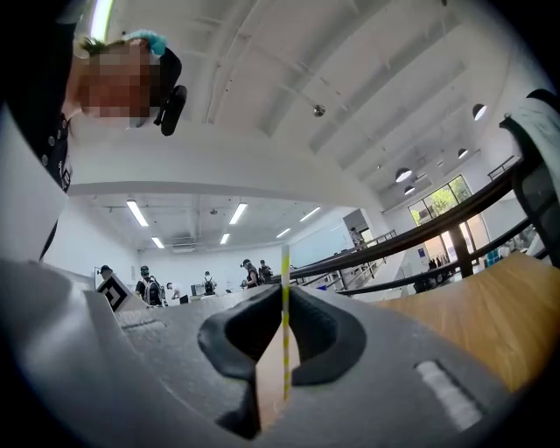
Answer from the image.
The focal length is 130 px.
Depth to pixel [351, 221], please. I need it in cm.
509.0 centimetres
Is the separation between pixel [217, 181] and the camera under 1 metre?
no
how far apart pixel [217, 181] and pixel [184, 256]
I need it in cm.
482.6 centimetres
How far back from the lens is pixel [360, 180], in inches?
172.4 inches
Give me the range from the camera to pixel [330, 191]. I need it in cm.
299.5 centimetres
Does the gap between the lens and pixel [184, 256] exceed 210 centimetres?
yes
